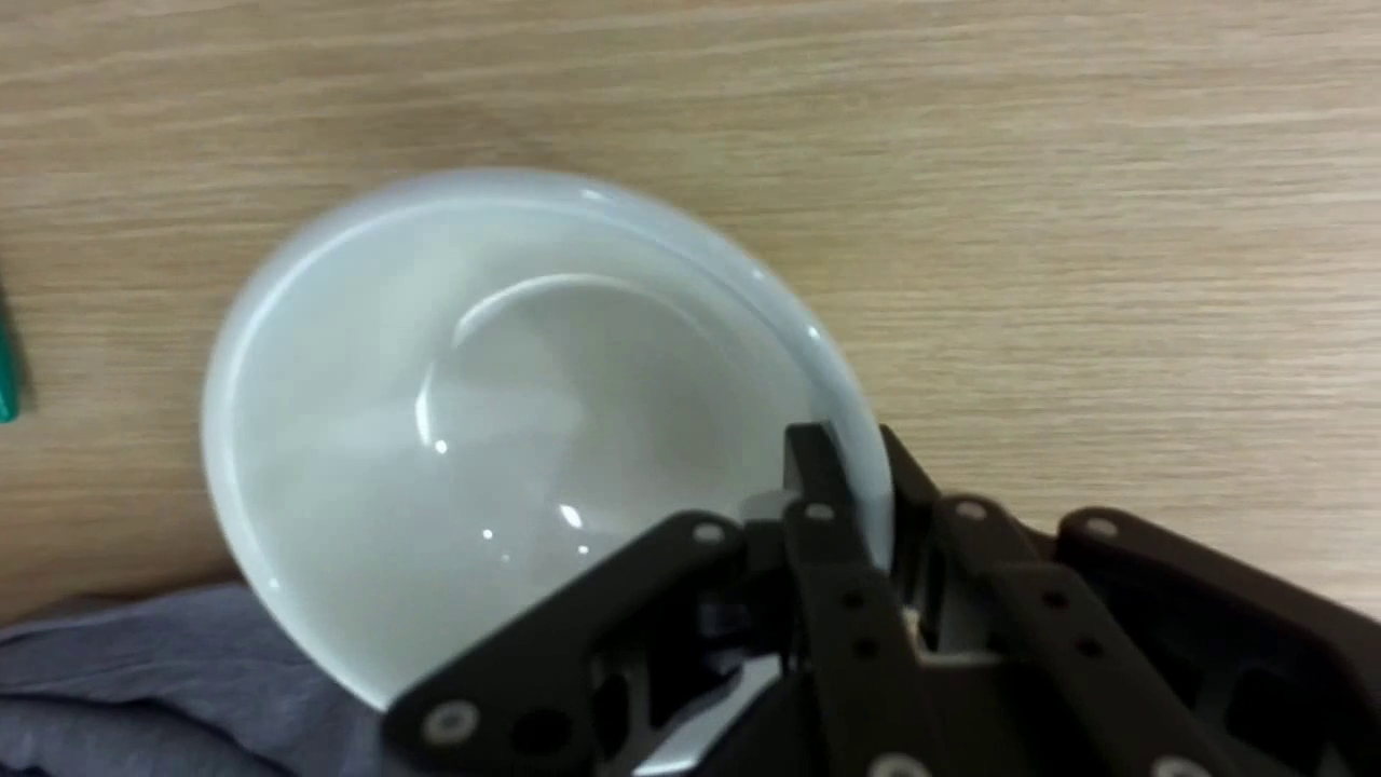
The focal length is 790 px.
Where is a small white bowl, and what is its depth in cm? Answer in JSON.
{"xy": [520, 368], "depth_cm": 19.3}
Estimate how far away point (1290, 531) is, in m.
0.199
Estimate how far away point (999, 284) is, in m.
0.182
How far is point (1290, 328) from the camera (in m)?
0.178
